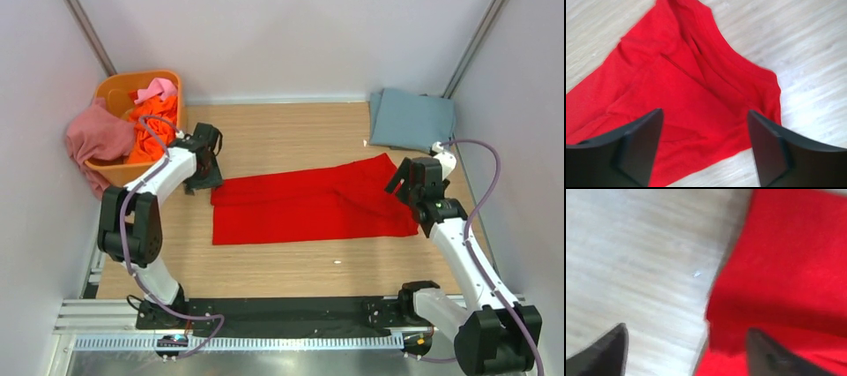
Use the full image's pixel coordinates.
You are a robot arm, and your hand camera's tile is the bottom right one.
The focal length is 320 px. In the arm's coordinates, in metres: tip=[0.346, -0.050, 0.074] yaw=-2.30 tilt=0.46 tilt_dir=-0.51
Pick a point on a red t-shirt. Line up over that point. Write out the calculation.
Red t-shirt: at (826, 261)
Where the gripper would land: (699, 284)
Gap right in the image: about 0.074 m
Gap up in the image: about 0.019 m
Image right, in the arm's axes = (cos(yaw), sin(yaw)) = (cos(-2.30), sin(-2.30)) = (-0.666, -0.746)
Image up, in the arm's axes = (-sin(yaw), cos(yaw)) = (0.746, -0.666)
Move = gap right * image right + gap up * image up = 0.074 * (-0.666, -0.746) + 0.019 * (0.746, -0.666) = (-0.035, -0.068) m
New position = tip + move = (0.346, -0.050) + (-0.035, -0.068) = (0.311, -0.118) m
Distance to move = sqrt((-0.035)^2 + (-0.068)^2) = 0.076 m
Already lined up (within 0.02 m)? 0.076 >= 0.02, so no
